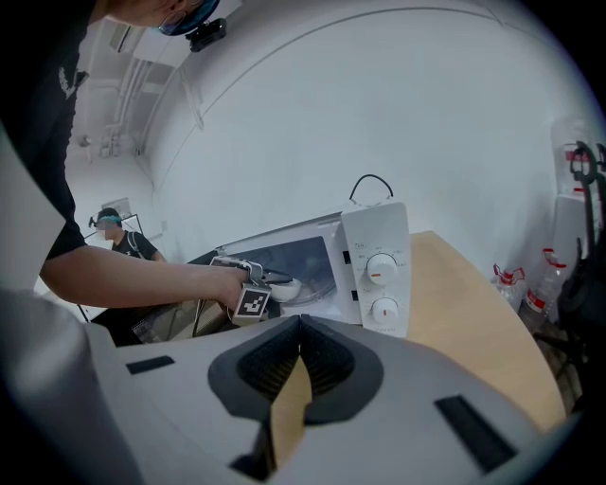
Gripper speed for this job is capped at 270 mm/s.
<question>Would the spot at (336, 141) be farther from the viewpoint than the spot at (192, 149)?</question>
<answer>No.</answer>
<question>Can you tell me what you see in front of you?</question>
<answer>I see a person reaching toward a white microwave on a wooden table, with another person in the background and large plastic bottles off to the right.</answer>
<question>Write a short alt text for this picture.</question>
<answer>Fisheye gripper view of an arm reaching toward a white microwave on a table.</answer>
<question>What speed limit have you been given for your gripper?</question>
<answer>My gripper speed is capped at 270 mm/s.</answer>
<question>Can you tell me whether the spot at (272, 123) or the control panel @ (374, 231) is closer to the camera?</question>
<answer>The control panel @ (374, 231).</answer>
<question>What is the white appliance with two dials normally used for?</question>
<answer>Heating food</answer>
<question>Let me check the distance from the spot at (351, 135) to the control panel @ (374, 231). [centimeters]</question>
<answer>66 cm.</answer>
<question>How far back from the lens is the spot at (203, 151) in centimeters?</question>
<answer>92 cm.</answer>
